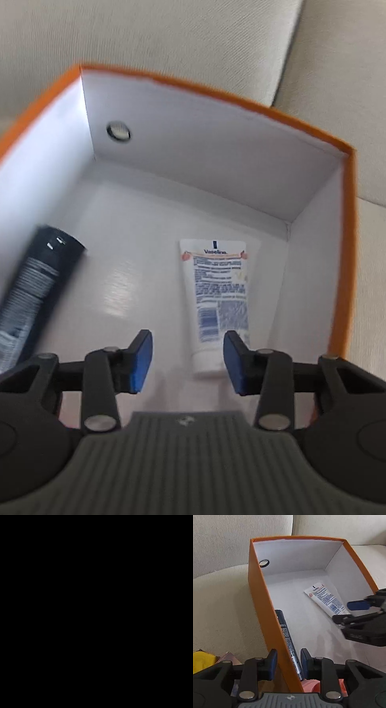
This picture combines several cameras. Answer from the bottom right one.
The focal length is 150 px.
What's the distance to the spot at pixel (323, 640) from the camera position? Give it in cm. Approx. 27.8 cm.
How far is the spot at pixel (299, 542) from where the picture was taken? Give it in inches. Approx. 9.6 in.
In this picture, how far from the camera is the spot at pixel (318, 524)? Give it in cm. Approx. 38.2 cm.
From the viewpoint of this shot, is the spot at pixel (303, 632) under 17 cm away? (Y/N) N.
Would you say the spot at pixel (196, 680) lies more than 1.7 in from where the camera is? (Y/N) Y.
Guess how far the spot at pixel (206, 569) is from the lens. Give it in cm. Approx. 30.8 cm.
